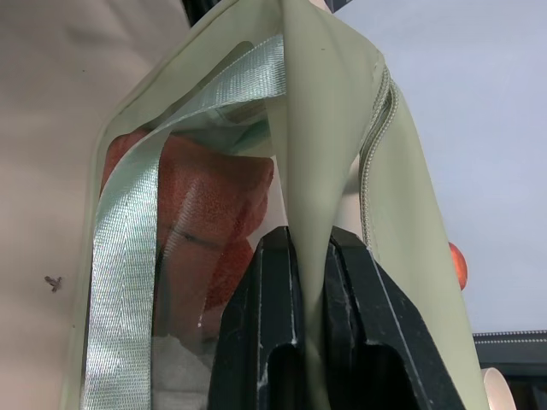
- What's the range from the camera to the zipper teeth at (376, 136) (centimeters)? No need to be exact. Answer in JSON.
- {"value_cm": 11}
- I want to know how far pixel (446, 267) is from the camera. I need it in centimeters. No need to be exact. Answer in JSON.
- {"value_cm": 12}
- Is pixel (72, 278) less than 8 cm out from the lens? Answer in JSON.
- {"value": false}
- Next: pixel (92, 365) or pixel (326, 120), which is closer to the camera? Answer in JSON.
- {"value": "pixel (326, 120)"}
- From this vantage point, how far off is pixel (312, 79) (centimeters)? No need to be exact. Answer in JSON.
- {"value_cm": 8}
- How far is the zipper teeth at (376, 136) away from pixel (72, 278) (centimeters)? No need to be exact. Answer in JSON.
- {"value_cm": 16}
